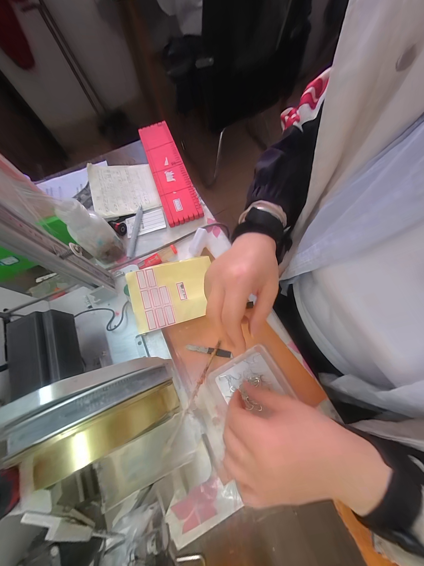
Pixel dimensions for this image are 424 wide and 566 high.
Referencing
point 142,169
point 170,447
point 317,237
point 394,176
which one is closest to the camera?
point 394,176

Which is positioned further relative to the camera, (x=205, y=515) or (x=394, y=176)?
(x=205, y=515)

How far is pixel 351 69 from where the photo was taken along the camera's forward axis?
0.500 ft

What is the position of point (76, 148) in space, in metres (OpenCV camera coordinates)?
(-1.132, -1.118, 1.574)

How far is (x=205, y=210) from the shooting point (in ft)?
1.400

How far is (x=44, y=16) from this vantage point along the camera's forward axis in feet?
4.079

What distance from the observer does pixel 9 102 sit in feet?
3.512

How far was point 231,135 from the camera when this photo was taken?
1.122 meters

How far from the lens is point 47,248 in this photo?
0.221 m

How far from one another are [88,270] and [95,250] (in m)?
0.084

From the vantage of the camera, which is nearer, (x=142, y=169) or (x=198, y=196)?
(x=198, y=196)

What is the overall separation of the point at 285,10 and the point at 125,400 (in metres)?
1.283

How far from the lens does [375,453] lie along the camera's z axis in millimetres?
171

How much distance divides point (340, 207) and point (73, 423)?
0.902 feet

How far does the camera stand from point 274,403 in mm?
216

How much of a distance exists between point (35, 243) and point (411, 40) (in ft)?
1.196

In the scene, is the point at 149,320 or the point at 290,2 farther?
the point at 290,2

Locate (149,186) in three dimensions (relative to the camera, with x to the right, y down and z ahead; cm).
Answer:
(-15.1, -23.5, 46.0)

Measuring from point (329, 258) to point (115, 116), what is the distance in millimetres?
2008

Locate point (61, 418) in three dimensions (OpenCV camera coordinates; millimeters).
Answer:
(-94, 84, 117)

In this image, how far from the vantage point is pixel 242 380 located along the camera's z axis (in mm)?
298

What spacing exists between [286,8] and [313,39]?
0.807m

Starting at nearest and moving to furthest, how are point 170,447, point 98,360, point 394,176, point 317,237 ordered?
point 394,176, point 317,237, point 170,447, point 98,360
